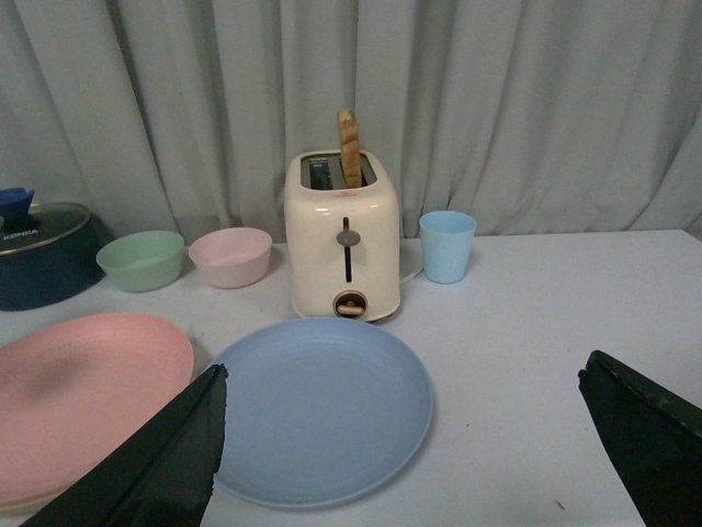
Calculate the end-effector-frame translation, excluding approach, that aligns the gripper with the blue plate at (325,406). Give it in mm. A rough figure will do.
=> Needs 34 mm left and 260 mm down to point at the blue plate at (325,406).
Quick check: fingertips to the blue plate at (325,406), along the approach axis, how far in mm? A rough figure will do.
=> Around 226 mm forward.
